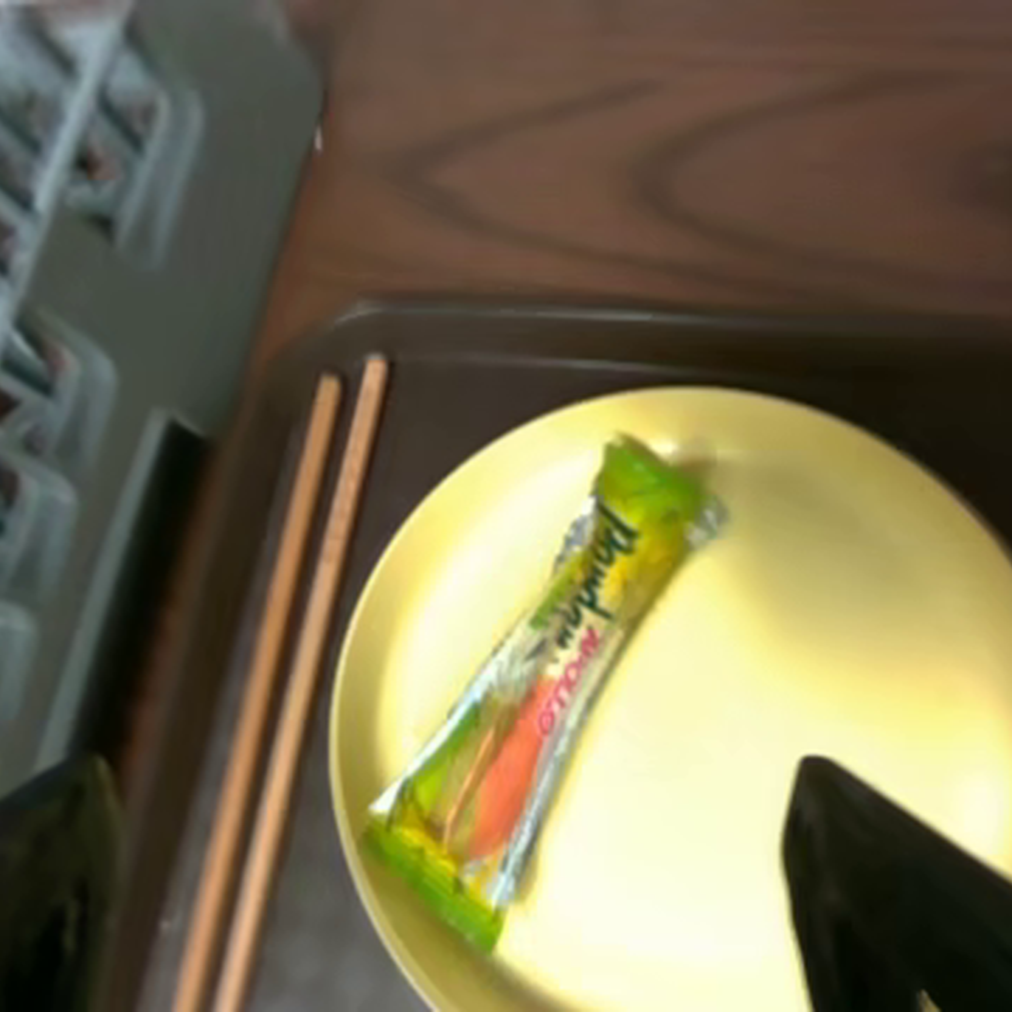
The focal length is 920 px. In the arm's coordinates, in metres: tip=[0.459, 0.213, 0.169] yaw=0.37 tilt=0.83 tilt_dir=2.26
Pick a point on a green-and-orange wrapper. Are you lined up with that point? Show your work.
Green-and-orange wrapper: at (462, 811)
Where the gripper would land if lowered vertically: (640, 839)
Offset right in the image ≈ -0.046 m
Offset up in the image ≈ 0.007 m
Image right, in the arm's axes = (cos(yaw), sin(yaw)) = (cos(0.37), sin(0.37)) = (0.932, 0.362)
Image up, in the arm's axes = (-sin(yaw), cos(yaw)) = (-0.362, 0.932)
Move = offset right × image right + offset up × image up = -0.046 × (0.932, 0.362) + 0.007 × (-0.362, 0.932) = (-0.045, -0.010) m
New position = tip + move = (0.459, 0.213) + (-0.045, -0.010) = (0.414, 0.203) m
Distance to move = √((-0.045)² + (-0.010)²) = 0.046 m
Lined up (within 0.02 m)? 0.046 ≥ 0.02, so no
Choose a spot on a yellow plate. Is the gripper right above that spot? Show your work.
Yellow plate: at (844, 642)
Where the gripper would land if lowered vertically: (640, 839)
Offset right in the image ≈ 0.057 m
Offset up in the image ≈ 0.050 m
Image right, in the arm's axes = (cos(yaw), sin(yaw)) = (cos(0.37), sin(0.37)) = (0.932, 0.362)
Image up, in the arm's axes = (-sin(yaw), cos(yaw)) = (-0.362, 0.932)
Move = offset right × image right + offset up × image up = 0.057 × (0.932, 0.362) + 0.050 × (-0.362, 0.932) = (0.035, 0.067) m
New position = tip + move = (0.459, 0.213) + (0.035, 0.067) = (0.494, 0.280) m
Distance to move = √(0.035² + 0.067²) = 0.076 m
Lined up (within 0.02 m)? 0.076 ≥ 0.02, so no
